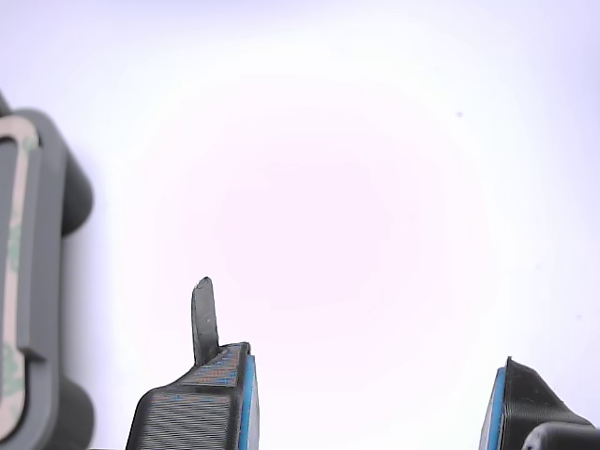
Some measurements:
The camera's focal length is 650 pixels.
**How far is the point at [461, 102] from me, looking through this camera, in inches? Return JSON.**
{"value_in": 13.4}

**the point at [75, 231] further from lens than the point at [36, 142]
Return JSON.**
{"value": true}

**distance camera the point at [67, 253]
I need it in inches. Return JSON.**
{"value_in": 12.3}

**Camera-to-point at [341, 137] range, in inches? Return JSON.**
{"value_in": 13.1}

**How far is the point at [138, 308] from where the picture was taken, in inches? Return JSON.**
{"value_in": 11.7}

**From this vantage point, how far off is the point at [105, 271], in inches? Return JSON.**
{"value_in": 12.1}

